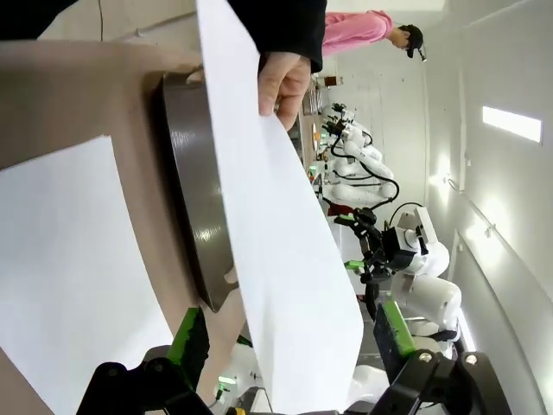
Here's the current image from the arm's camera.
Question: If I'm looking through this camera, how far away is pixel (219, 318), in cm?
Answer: About 57.4 centimetres.

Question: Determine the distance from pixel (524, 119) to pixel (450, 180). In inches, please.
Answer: My estimate is 73.0 inches.

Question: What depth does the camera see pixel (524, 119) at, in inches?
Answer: Its depth is about 79.0 inches.

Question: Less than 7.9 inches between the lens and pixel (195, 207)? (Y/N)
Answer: N.

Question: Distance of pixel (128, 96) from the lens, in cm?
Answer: Roughly 33.4 centimetres from the viewpoint.

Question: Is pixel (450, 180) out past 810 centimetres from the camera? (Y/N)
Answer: N.

